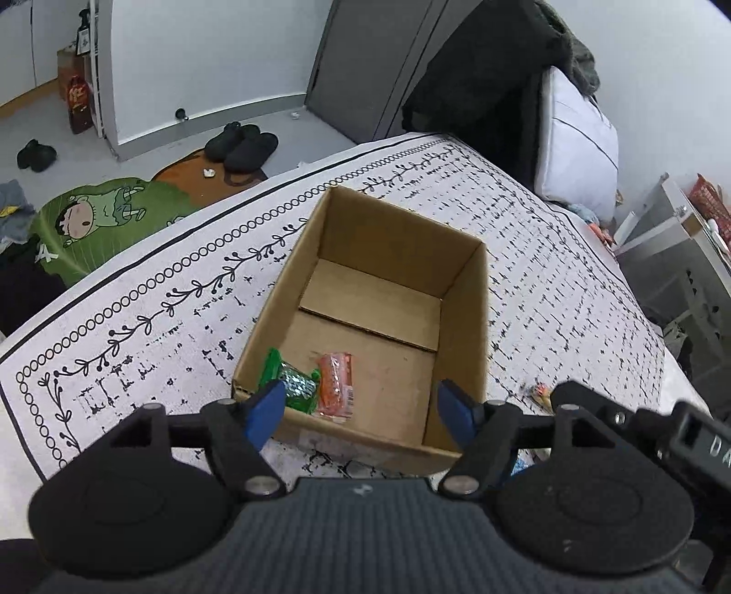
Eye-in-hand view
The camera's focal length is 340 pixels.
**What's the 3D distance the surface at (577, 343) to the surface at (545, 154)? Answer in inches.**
Approx. 14.1 inches

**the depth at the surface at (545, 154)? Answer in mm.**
Approx. 522 millimeters

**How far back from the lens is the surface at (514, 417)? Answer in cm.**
Approx. 9.0 centimeters

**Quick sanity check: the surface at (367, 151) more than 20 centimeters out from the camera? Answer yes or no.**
Yes

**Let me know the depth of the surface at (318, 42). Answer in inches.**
Approx. 45.7 inches

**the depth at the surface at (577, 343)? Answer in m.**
Approx. 0.397 meters

